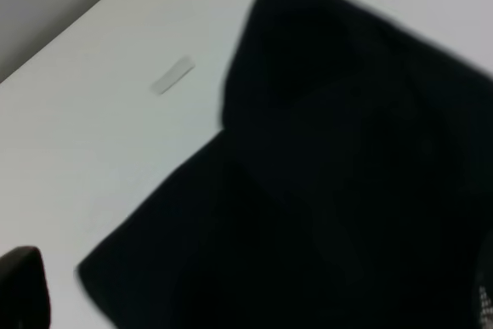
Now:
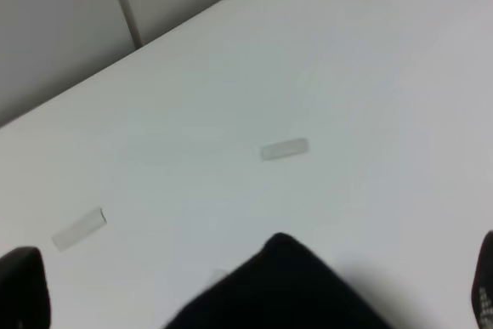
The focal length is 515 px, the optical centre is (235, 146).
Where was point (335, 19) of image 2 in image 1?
out of view
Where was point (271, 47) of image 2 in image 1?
out of view
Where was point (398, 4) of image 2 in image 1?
out of view
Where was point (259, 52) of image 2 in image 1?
out of view
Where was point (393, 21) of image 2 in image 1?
out of view
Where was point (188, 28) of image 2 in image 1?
out of view
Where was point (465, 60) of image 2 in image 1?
out of view
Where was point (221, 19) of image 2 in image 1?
out of view
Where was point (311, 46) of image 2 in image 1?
out of view
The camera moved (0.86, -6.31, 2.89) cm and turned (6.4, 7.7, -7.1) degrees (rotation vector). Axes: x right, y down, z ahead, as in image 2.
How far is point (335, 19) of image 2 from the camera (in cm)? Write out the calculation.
Match in image 1: out of view, so can't triangulate
Depth: about 42.1 cm
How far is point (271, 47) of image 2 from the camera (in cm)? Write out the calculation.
Match in image 1: out of view, so can't triangulate
Depth: about 40.9 cm
